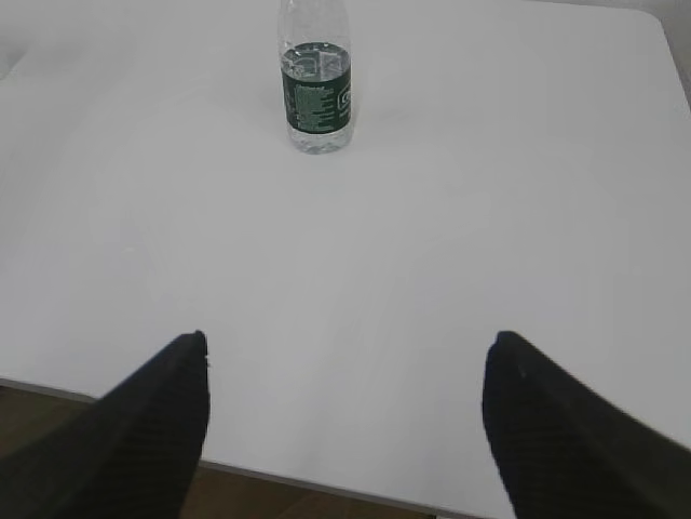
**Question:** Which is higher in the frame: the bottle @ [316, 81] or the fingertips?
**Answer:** the bottle @ [316, 81]

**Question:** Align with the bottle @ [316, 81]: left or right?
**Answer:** left

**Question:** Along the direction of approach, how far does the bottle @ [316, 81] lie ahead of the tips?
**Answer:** roughly 34.4 centimetres

